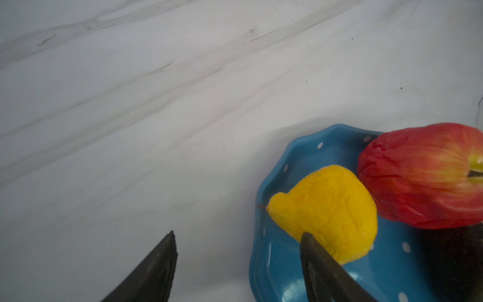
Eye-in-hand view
[request] Q: how far are the fingertips from the small wrinkled yellow fruit at x=324, y=212?
[reply] From the end effector fingertips to the small wrinkled yellow fruit at x=324, y=212 it is 0.050 m.
